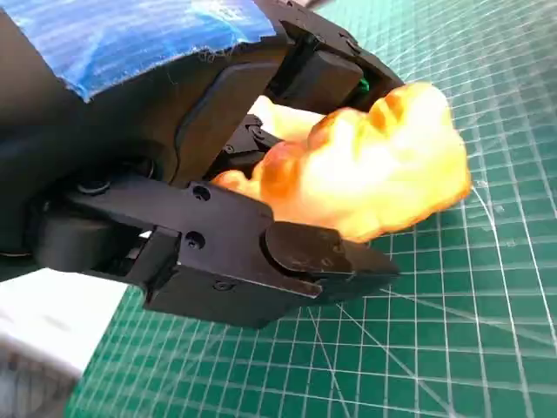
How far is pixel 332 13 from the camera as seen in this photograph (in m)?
0.34

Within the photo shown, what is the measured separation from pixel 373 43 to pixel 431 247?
0.18 meters

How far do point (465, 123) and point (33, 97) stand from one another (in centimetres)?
17.0

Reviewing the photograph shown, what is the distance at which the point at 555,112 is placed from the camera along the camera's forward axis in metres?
0.14

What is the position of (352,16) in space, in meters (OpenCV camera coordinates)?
(0.068, -0.175, 0.306)

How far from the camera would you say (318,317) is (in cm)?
14.2

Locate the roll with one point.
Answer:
(383, 166)

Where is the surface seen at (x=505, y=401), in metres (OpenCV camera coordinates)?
(0.064, 0.054, 0.095)

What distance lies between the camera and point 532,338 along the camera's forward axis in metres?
0.10

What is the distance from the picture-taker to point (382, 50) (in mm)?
241

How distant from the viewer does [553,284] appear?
10.6 centimetres

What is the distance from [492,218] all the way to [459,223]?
0.038 ft

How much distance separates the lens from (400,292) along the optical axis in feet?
0.43

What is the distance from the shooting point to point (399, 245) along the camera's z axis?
0.14 m
